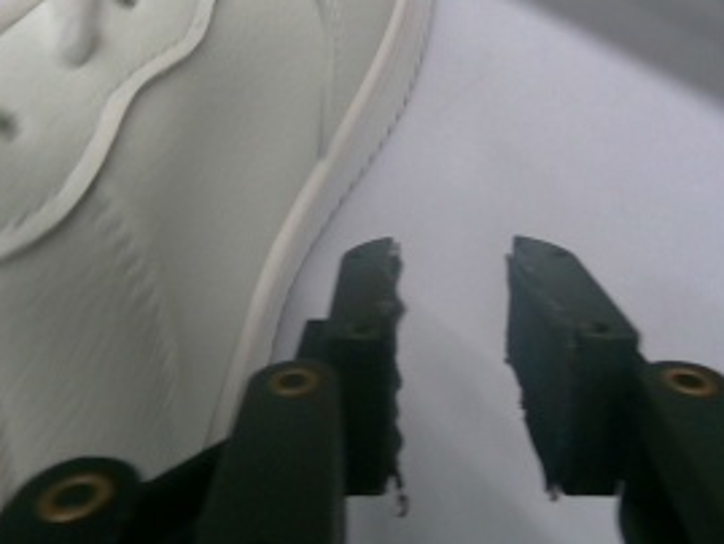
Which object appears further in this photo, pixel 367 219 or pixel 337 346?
pixel 367 219

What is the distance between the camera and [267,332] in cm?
14.7

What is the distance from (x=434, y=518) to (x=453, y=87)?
0.121 metres

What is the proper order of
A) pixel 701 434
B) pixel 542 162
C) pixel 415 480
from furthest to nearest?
pixel 542 162
pixel 415 480
pixel 701 434

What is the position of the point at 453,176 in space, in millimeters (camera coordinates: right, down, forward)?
(26, -27, 166)

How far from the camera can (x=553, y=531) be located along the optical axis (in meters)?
0.131

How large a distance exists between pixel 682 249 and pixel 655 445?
0.329 ft

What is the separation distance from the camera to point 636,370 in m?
0.071

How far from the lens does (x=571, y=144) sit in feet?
0.530

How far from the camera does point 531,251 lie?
0.099 meters

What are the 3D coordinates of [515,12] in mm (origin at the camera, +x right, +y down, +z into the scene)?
(49, -83, 181)

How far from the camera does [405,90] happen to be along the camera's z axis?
175mm

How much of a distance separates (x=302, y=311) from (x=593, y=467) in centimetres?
9.7

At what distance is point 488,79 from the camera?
6.86 inches

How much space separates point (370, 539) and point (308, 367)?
0.082 metres

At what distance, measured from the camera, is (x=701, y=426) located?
0.060 metres

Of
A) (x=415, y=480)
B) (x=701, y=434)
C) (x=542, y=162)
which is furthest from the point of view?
(x=542, y=162)

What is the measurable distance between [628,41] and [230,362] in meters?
0.147

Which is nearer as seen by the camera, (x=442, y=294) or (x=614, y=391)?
(x=614, y=391)

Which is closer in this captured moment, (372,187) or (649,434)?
(649,434)

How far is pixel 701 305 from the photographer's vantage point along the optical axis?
14.0 cm

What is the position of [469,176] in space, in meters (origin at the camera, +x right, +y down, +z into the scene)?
(0.031, -0.027, 0.165)

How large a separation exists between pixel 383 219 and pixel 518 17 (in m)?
0.080
